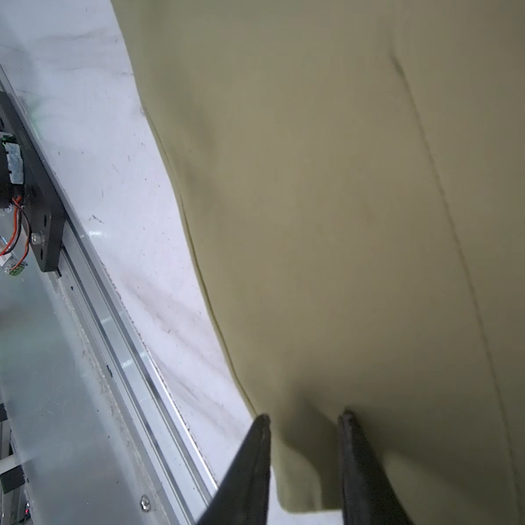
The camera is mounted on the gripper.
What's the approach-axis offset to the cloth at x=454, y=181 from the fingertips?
0.008 metres
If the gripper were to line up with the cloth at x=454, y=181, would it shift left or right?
right
